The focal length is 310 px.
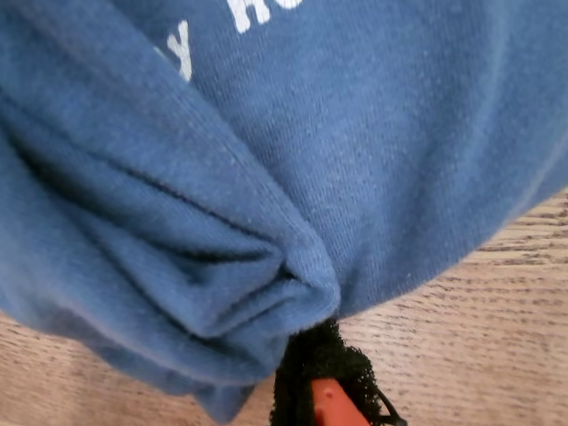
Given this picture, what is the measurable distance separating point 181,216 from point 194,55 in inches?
1.47

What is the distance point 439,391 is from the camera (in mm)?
93

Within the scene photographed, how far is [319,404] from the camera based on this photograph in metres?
0.074

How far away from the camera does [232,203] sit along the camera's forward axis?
2.80 inches

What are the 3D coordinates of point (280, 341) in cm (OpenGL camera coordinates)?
(-0.1, -3.5, -8.6)

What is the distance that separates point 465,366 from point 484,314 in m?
0.017

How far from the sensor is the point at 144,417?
0.101 metres

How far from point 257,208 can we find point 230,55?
0.036 meters

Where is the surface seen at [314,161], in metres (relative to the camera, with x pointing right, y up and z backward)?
(0.007, 0.012, -0.074)

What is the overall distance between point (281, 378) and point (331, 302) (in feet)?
0.089

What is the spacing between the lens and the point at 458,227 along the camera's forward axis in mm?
77

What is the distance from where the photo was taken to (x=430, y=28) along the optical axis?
69mm

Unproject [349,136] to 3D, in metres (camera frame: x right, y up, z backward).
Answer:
(0.015, 0.018, -0.074)

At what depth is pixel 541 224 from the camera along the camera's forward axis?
86mm

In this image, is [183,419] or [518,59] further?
[183,419]

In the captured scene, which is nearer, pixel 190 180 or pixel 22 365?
pixel 190 180

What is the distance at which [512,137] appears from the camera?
7.2 centimetres

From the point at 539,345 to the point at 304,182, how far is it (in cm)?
7.9

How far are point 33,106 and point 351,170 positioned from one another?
75mm

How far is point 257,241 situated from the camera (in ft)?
0.247
